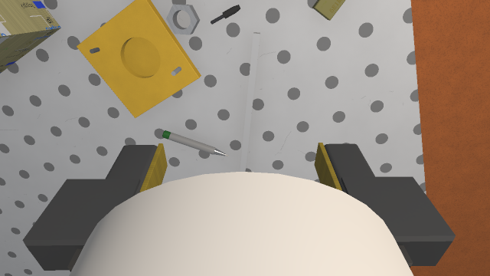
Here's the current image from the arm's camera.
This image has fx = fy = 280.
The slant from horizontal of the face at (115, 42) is 0 degrees.
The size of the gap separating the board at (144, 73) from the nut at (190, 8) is 0.7 centimetres.
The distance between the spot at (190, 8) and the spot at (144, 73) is 10.8 centimetres.
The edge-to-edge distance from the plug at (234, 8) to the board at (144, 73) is 4.8 centimetres.
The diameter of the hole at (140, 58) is 5.1 centimetres.
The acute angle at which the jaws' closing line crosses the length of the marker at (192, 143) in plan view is 20 degrees.
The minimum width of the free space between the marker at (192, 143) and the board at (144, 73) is 3.8 centimetres.
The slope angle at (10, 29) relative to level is 90 degrees.
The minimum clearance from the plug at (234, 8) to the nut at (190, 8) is 1.3 centimetres.
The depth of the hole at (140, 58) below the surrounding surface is 1.0 centimetres.
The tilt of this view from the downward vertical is 26 degrees.
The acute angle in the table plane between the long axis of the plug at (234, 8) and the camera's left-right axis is 27 degrees.
